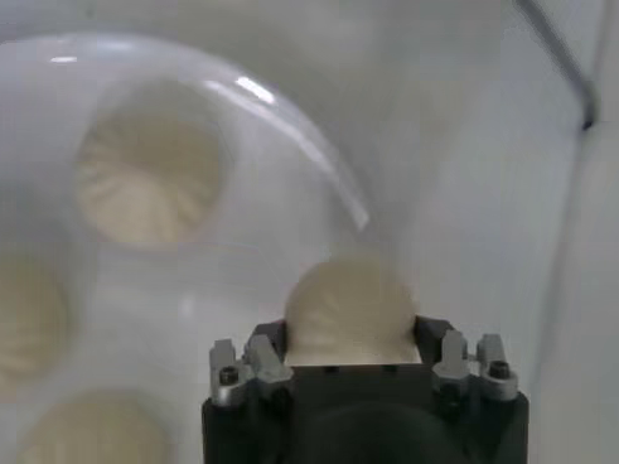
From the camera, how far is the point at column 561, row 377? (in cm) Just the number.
29.8
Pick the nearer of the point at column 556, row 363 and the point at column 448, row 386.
point at column 448, row 386
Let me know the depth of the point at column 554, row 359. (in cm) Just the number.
30.5
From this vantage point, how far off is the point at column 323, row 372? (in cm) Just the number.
16.3
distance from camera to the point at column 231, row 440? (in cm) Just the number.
13.5
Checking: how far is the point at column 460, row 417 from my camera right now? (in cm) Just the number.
13.8
